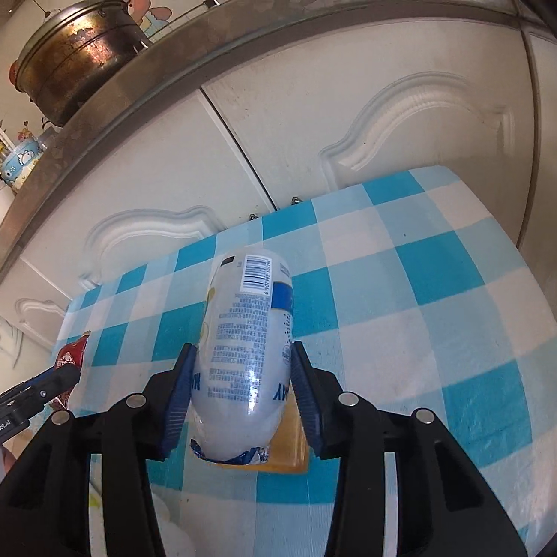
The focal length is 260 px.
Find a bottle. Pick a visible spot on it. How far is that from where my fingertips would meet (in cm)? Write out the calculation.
Where the fingertips would meet: pixel (248, 356), depth: about 12.9 cm
Bottle: pixel (240, 379), depth: about 9.0 cm
Forward = object depth - fingertip depth = 9.0 - 12.9 = -3.9 cm
Right of the fingertips: about -0.3 cm
Down from the fingertips: about -0.2 cm
Distance = sqrt(forward^2 + right^2 + down^2) = sqrt((-3.9)^2 + (-0.3)^2 + (-0.2)^2) = 3.9 cm
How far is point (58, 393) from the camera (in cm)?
15.7
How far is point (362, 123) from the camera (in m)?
0.20
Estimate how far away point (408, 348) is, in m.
0.14
